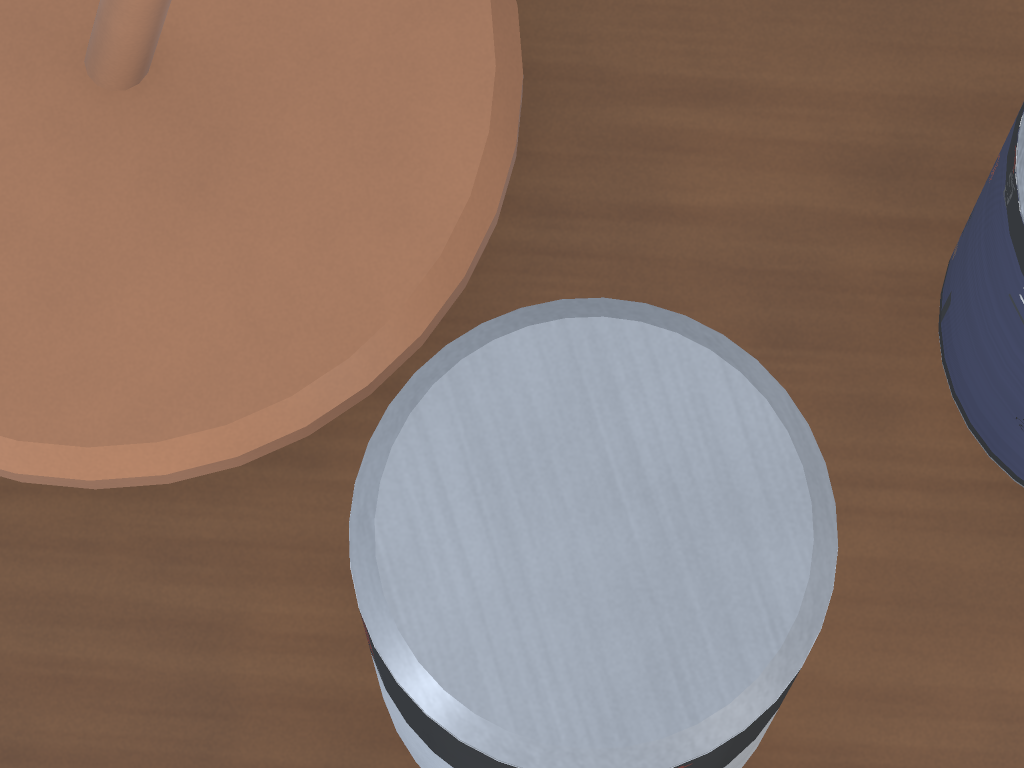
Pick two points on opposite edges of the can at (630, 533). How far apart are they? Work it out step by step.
Actual size ~ 7.3 cm
Opposite edges: (349, 533), (836, 533)
Apparent size = 836 - 349 = 487 px
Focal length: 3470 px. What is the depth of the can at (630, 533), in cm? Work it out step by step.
Distance from the camera = focal length * actual size / apparent size = 3470 * 7.3 / 487 = 52.0 cm
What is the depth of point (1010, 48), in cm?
65.2
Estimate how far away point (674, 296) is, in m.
0.64
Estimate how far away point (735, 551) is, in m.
0.52
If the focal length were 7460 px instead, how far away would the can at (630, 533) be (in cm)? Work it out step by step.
Distance from the camera = focal length * actual size / apparent size = 7460 * 7.3 / 487 = 111.8 cm
